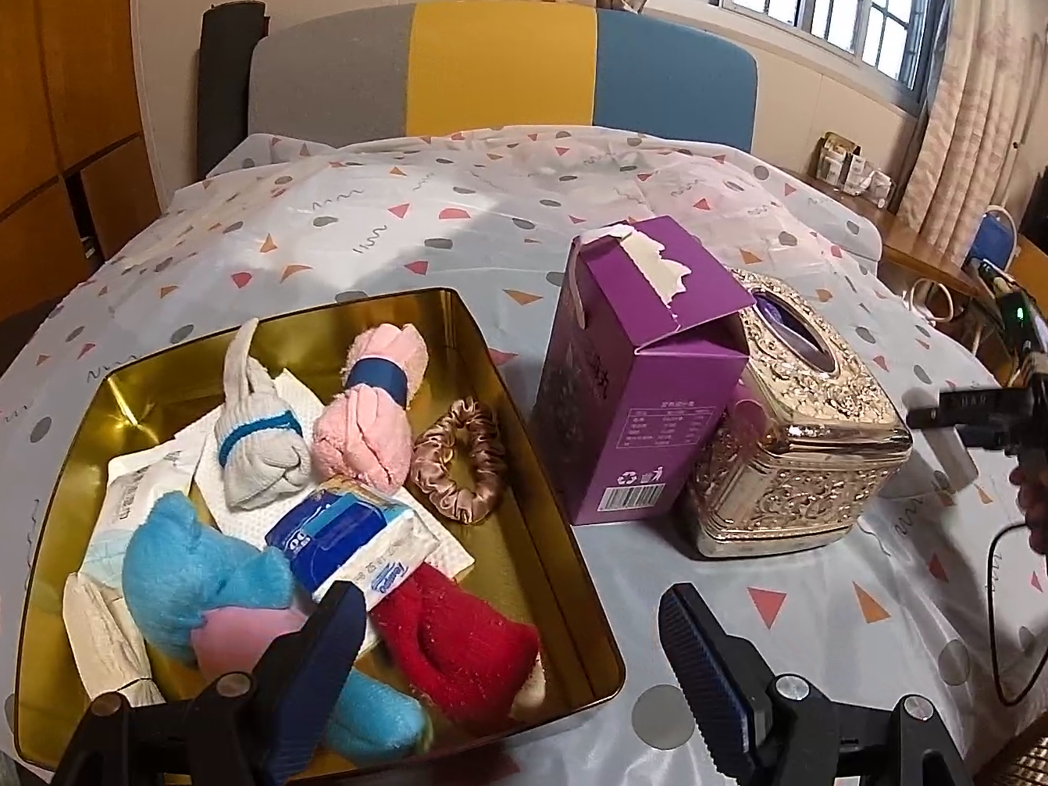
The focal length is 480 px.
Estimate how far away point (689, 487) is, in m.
0.247
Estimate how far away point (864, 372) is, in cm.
21.7
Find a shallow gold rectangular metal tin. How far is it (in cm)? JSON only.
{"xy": [529, 569], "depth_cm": 23.4}
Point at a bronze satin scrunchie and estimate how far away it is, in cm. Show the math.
Pixel: (468, 424)
Edge pixels: (431, 426), (500, 497)
Size in the image = √((500 - 431)² + (497 - 426)²) = 99 px
Physical size ≈ 5.6 cm
Distance from the camera = focal length · physical size / size in the image = 480 · 5.6 / 99 = 27.2 cm
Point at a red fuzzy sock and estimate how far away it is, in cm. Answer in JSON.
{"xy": [460, 654], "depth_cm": 16.8}
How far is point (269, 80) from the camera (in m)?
0.694
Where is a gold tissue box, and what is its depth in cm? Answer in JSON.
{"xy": [786, 488], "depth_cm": 20.2}
